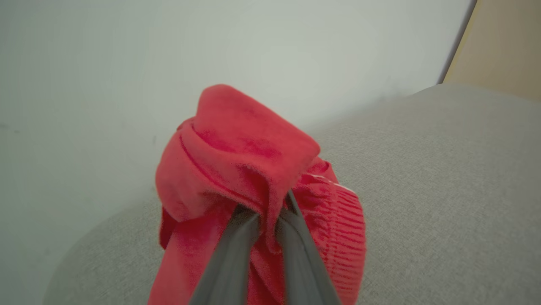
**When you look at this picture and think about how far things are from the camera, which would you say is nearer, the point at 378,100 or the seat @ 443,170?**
seat @ 443,170

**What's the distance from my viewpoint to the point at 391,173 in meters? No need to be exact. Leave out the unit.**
0.21

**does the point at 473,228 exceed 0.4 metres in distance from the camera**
No.

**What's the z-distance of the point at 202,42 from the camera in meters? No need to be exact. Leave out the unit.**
0.28

